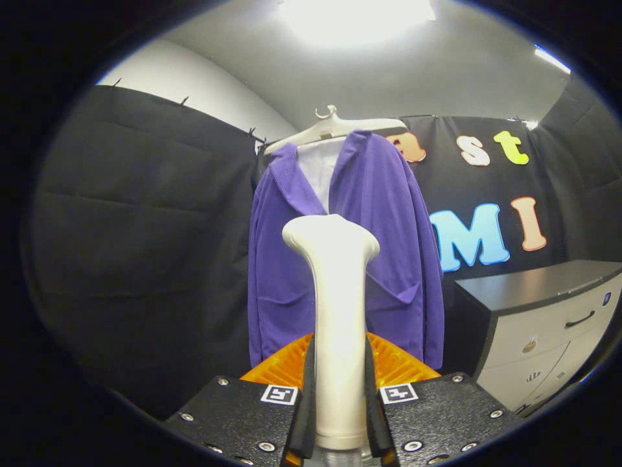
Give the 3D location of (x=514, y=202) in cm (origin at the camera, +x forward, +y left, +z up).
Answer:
(62.7, -91.3, 18.1)

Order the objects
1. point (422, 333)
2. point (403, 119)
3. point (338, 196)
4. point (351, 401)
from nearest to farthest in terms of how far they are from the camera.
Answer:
point (351, 401) < point (422, 333) < point (338, 196) < point (403, 119)

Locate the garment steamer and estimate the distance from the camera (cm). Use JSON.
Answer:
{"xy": [336, 311], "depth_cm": 11.8}

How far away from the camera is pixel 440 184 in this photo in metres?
0.831

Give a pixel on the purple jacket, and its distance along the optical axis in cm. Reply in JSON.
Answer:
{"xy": [396, 238], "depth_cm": 33.9}

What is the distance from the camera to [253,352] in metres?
0.398

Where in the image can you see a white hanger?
(335, 129)

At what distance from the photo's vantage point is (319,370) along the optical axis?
9.2 centimetres

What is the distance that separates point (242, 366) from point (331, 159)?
1.026 metres

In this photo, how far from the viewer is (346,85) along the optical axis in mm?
1798

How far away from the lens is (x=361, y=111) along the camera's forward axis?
7.356ft

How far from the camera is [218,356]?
72.7cm

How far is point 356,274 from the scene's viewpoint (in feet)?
0.449

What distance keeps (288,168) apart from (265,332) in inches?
15.51

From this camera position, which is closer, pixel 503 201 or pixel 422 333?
pixel 422 333

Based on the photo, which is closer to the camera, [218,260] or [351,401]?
[351,401]

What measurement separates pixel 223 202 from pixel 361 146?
80.6 centimetres

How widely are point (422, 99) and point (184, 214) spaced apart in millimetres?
2699

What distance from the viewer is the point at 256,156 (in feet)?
4.160

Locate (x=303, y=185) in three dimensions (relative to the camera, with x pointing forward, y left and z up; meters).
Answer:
(0.437, 0.017, 0.114)

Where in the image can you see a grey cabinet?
(540,324)
